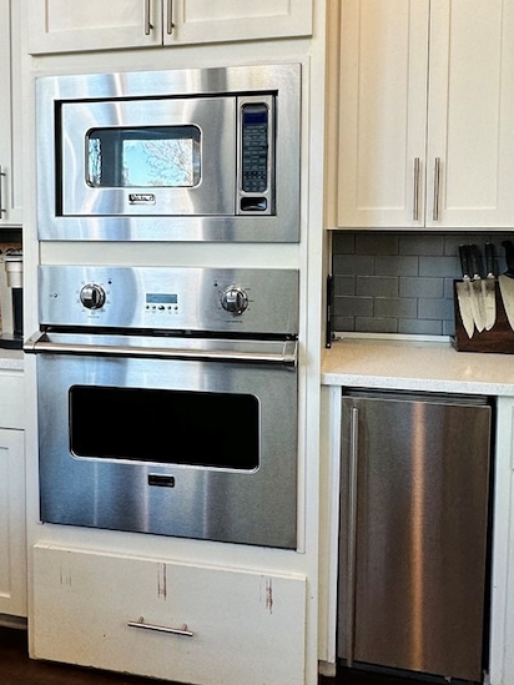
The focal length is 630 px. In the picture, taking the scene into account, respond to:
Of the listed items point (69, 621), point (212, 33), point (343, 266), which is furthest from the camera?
point (343, 266)

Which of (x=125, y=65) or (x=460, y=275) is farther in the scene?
(x=460, y=275)

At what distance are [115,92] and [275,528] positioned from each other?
129 centimetres

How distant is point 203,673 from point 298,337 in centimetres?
100

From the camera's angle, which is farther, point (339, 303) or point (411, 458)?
point (339, 303)

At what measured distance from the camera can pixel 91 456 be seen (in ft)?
6.26

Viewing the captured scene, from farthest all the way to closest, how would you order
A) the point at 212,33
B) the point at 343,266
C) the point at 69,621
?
the point at 343,266 → the point at 69,621 → the point at 212,33

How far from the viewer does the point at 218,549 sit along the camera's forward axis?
1866mm

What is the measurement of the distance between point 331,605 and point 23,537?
0.97 metres

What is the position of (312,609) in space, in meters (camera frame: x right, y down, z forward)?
(0.15, 0.72, 1.85)

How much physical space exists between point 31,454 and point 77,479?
17 centimetres

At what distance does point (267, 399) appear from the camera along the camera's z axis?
1.77 m

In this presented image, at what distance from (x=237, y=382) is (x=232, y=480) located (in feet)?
0.91

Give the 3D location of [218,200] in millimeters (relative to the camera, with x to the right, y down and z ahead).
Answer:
(-105, -392, 1699)

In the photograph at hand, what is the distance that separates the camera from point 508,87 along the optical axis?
192 cm

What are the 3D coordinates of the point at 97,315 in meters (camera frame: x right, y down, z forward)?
(-0.46, -0.08, 1.82)

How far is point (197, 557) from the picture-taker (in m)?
1.88

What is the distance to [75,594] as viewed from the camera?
1.96 metres

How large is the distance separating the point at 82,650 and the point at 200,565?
0.48 m

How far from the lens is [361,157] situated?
2.04 meters

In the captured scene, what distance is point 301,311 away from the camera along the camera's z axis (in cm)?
174

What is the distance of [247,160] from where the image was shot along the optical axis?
5.48ft

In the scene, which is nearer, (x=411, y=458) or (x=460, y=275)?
(x=411, y=458)
